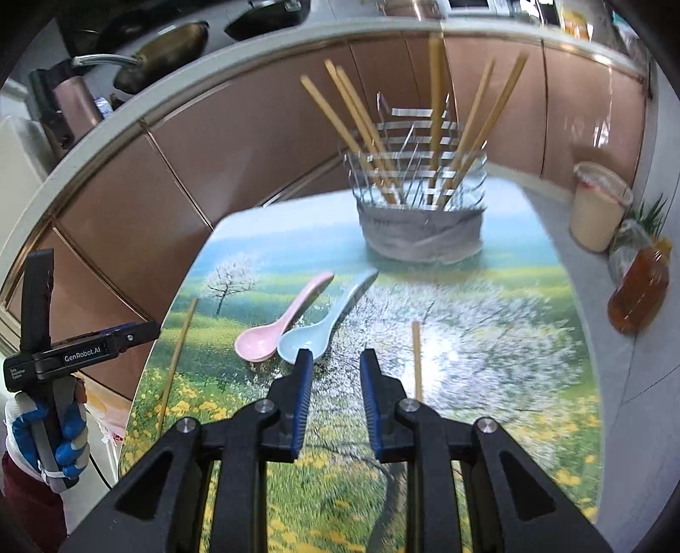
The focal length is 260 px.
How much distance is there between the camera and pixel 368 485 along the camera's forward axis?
17.3cm

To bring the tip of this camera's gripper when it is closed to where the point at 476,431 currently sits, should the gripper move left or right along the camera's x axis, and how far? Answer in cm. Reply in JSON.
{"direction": "right", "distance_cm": 4.1}

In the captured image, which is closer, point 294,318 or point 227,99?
point 294,318

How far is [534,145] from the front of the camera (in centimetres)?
75.3

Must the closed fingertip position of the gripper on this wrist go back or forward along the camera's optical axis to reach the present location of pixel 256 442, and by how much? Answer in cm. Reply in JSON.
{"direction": "back", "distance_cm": 6.8}

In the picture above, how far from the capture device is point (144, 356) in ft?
1.700

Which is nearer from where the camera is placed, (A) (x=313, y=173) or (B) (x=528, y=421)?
(B) (x=528, y=421)

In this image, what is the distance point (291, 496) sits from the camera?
0.589ft

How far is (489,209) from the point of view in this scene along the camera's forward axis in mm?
321

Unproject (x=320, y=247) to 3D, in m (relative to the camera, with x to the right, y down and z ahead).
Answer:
(-0.023, -0.057, 0.372)

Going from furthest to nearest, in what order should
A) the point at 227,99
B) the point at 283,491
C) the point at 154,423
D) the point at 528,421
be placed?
the point at 227,99
the point at 154,423
the point at 283,491
the point at 528,421

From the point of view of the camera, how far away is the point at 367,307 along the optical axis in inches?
11.29

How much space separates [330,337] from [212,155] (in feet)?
1.478

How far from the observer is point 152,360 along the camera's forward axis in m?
0.333

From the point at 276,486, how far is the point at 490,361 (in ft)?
0.766

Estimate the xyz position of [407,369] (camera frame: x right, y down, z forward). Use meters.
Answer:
(0.067, 0.077, 0.230)

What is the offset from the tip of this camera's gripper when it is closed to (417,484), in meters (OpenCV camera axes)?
(0.019, 0.012, -0.081)

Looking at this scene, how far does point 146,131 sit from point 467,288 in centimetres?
58.9

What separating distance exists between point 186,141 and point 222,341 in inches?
15.77

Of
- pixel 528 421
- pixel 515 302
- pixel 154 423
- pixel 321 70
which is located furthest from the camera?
pixel 321 70

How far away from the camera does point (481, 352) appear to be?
215 mm

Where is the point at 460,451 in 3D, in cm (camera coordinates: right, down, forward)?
(3.8, 5.1, 6.3)

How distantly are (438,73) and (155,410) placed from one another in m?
0.472

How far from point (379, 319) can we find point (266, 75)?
56.4 cm

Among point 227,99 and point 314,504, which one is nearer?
point 314,504

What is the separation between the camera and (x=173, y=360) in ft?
1.049

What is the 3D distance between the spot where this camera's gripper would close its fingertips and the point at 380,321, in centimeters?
14.9
